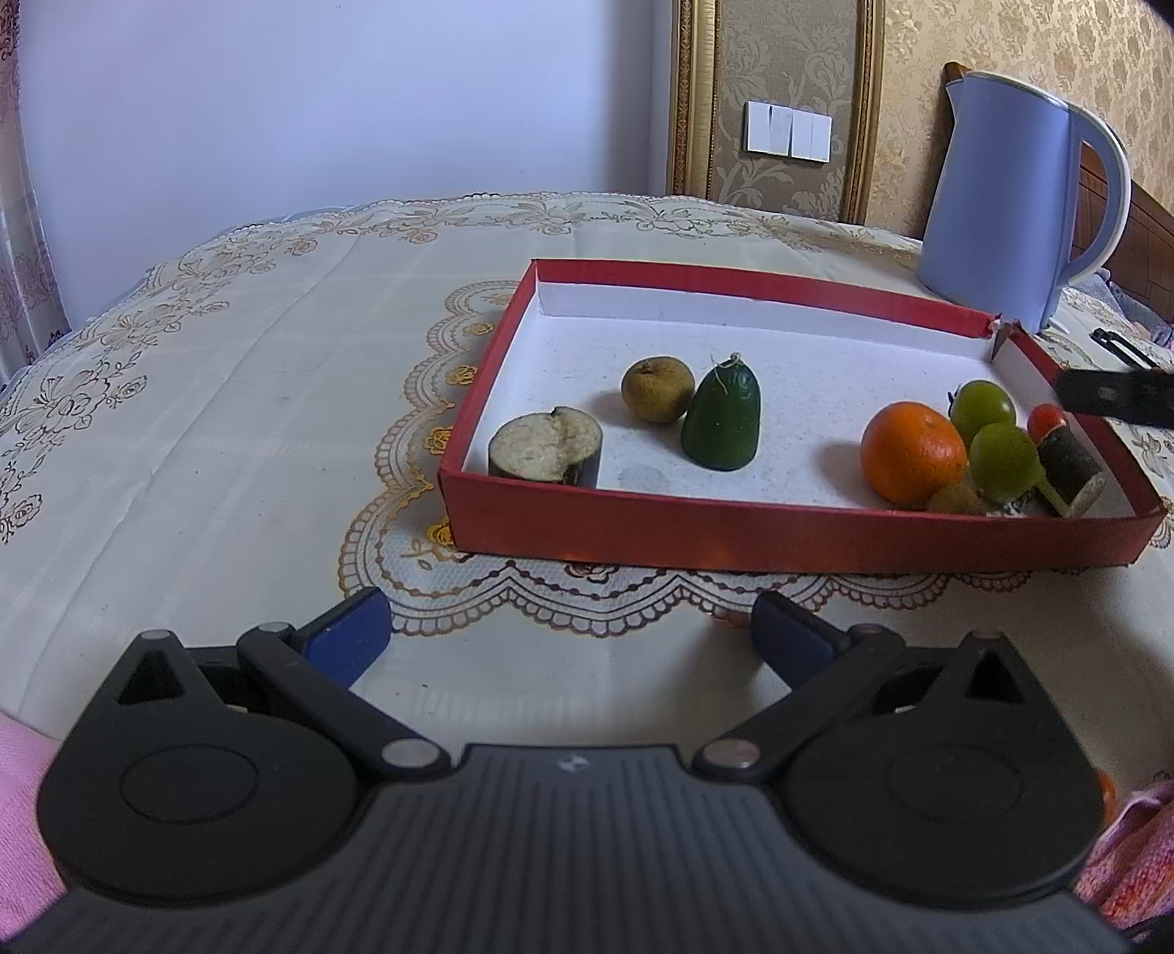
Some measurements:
closer to camera (the red cherry tomato @ (1041, 415) vs the red-rimmed white tray) ... red cherry tomato
the green chunk @ (719, 432) length estimate (cm) ... 4.0
the green chunk @ (719, 432) width (real) (cm) ... 2.6
camera-to-green chunk @ (719, 432) distance (cm) ... 19.0
